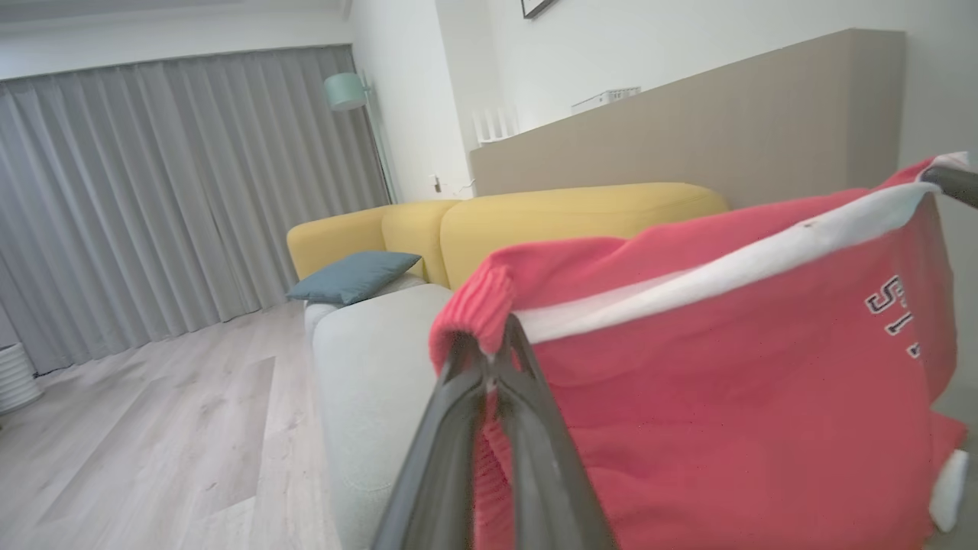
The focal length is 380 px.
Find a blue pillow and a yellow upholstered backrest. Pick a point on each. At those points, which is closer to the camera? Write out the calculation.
Blue pillow: pixel (344, 283), depth ~ 161.3 cm
Yellow upholstered backrest: pixel (493, 222), depth ~ 119.2 cm
Depths: 119.2 < 161.3
Closer: yellow upholstered backrest
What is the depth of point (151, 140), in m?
2.73
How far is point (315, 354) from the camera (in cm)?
123.2
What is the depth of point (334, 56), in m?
3.21
